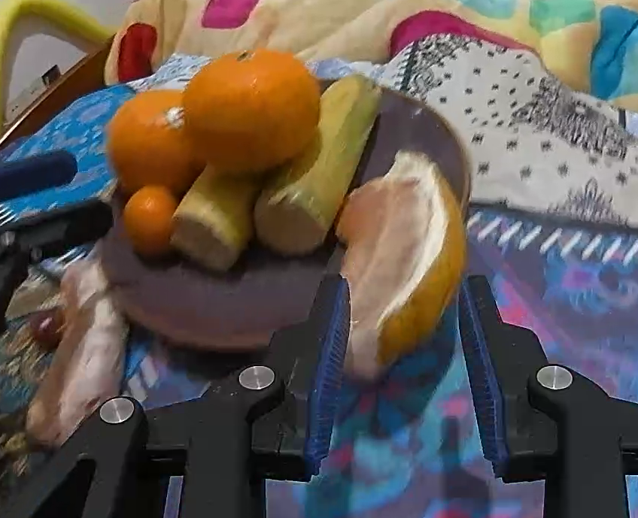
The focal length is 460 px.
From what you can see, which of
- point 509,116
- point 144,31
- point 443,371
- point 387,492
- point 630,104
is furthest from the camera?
point 144,31

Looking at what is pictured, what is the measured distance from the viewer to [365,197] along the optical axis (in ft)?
0.609

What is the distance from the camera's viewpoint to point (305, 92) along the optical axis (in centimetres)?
18.0

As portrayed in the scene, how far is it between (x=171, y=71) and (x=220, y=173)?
0.351 m

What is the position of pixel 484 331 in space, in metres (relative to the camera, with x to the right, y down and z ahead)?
(0.033, 0.016, 0.091)

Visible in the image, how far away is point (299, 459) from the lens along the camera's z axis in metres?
0.075

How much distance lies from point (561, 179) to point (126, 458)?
222 mm

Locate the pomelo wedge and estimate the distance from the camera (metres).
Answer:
(405, 250), 0.148 metres

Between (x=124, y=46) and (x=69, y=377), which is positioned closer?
(x=69, y=377)

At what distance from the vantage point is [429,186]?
16.3 cm

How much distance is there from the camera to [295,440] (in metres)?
0.077

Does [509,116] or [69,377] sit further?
[509,116]

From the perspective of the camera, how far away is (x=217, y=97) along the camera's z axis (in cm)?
17.5

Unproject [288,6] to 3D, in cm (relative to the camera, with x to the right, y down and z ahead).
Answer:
(-4.5, -29.4, 49.3)

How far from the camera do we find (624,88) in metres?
0.351

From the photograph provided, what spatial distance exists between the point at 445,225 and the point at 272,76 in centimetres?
8.9

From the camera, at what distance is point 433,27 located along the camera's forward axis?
0.367m

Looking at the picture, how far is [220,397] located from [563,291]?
0.508ft
